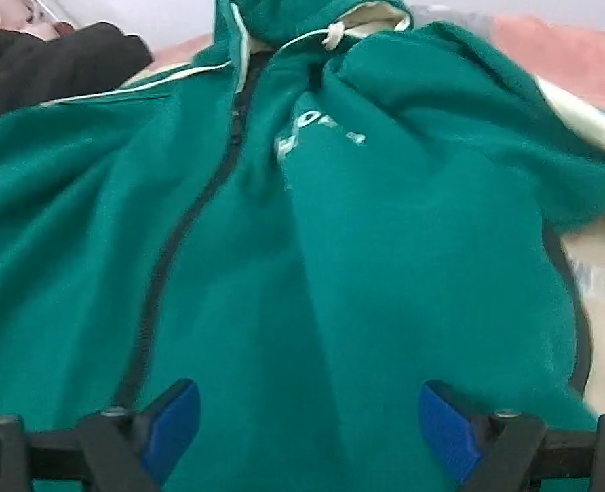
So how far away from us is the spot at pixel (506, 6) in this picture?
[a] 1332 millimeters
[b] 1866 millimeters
[a] 1332 millimeters
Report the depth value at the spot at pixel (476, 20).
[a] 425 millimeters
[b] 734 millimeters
[a] 425 millimeters
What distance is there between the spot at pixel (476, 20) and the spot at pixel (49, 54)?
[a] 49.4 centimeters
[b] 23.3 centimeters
[a] 49.4 centimeters
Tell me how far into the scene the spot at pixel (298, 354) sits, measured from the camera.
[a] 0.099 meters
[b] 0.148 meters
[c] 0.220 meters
[c] 0.220 meters
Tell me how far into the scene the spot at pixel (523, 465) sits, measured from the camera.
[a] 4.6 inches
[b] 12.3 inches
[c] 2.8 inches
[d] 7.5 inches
[c] 2.8 inches
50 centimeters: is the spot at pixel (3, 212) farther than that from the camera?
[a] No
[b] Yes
[a] No
